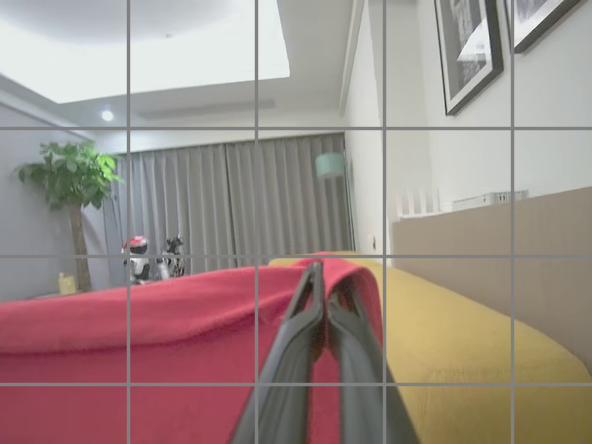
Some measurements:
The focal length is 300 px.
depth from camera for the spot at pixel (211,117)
3.76 m
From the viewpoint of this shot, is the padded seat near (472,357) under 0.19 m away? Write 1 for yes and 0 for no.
0
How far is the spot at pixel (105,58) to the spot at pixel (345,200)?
2.61 m
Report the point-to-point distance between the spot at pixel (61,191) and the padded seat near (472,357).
3.58 m
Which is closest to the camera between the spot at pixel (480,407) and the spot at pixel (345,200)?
the spot at pixel (480,407)
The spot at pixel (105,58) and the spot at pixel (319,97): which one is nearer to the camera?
the spot at pixel (105,58)
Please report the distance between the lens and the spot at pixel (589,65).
0.65 m
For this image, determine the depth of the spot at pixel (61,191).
3.00 m
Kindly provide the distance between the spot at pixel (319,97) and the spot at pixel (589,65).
2.94 m
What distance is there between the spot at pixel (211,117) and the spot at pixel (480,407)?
3.90 m
